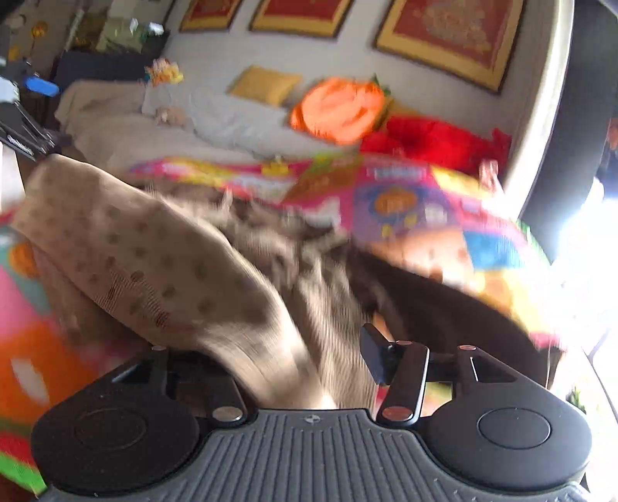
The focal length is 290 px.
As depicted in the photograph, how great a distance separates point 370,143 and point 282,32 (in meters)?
1.021

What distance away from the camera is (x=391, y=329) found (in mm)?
272

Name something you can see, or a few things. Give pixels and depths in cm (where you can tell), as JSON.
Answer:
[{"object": "colourful patchwork play mat", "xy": [405, 204], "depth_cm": 50.3}, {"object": "ribbed hem", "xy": [331, 341]}]

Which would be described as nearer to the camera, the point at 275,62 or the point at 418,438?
the point at 418,438

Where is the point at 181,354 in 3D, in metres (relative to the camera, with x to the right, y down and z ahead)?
(-0.042, 0.030, 0.084)

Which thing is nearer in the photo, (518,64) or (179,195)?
(179,195)

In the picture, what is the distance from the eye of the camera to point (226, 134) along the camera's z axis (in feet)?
4.470

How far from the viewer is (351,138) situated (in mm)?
1112

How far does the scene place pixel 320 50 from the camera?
1.270 metres

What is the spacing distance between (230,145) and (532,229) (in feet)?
4.535

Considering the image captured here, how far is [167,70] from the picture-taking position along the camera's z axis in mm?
1616

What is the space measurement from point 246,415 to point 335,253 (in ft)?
1.127

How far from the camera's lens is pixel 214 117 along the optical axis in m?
1.402

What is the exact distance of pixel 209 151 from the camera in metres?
1.100

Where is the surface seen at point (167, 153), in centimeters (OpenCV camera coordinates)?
(-57.7, -43.6, 98.8)

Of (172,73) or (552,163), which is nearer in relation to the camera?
(552,163)

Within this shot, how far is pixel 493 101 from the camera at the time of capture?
0.980 metres

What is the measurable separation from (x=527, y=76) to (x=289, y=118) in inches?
46.50
